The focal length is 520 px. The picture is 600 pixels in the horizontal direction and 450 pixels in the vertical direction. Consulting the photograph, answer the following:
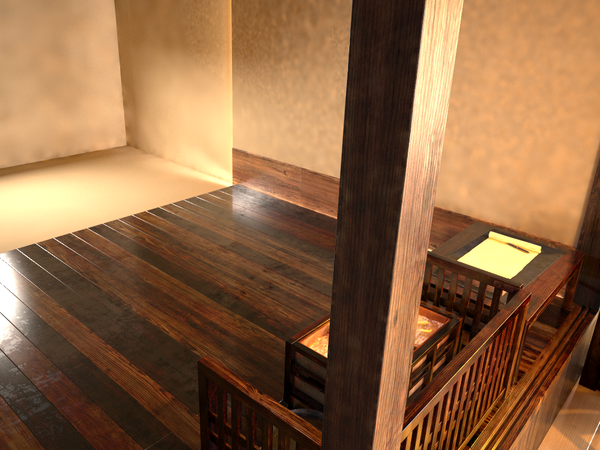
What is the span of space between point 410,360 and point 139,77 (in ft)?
16.3

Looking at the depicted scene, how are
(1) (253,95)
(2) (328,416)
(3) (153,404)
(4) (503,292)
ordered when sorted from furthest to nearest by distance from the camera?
1. (1) (253,95)
2. (4) (503,292)
3. (3) (153,404)
4. (2) (328,416)

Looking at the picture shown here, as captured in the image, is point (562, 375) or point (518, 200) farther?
point (518, 200)

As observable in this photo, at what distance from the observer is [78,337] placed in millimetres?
2447

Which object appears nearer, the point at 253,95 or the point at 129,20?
the point at 253,95

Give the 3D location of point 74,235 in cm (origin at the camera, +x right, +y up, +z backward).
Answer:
(-152, -17, -349)

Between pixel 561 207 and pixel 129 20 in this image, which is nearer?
pixel 561 207

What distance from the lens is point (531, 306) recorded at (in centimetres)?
223

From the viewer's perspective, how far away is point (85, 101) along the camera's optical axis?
5248mm

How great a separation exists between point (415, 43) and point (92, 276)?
2.76 meters

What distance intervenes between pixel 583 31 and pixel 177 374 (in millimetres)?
2530

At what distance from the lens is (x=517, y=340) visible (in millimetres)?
2055

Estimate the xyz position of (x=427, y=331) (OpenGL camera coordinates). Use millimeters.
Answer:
(529, -504, -2157)

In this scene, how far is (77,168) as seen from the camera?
4.92 metres

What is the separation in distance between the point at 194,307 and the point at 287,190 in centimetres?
169

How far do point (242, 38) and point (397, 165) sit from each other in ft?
12.2

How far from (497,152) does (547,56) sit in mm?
576

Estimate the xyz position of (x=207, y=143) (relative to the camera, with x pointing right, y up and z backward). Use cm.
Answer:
(-86, 62, -485)

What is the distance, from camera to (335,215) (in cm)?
395

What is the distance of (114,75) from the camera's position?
17.8ft

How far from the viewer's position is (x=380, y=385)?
843 mm

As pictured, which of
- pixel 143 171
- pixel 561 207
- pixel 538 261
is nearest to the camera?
pixel 538 261

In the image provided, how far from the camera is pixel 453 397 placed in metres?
1.64
